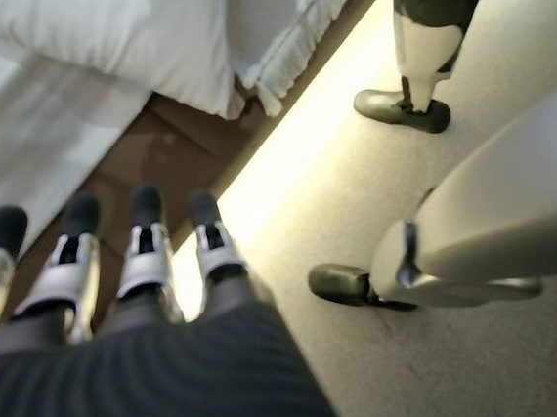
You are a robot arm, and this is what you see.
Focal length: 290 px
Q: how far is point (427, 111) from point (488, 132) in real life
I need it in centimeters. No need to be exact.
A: 13 centimeters
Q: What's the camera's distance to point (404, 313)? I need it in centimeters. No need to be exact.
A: 55 centimeters
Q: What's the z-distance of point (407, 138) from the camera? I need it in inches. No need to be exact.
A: 24 inches
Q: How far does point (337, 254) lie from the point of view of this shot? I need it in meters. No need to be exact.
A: 0.60 meters
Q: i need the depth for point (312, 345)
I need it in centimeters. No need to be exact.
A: 57 centimeters
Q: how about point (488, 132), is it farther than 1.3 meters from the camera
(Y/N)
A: N
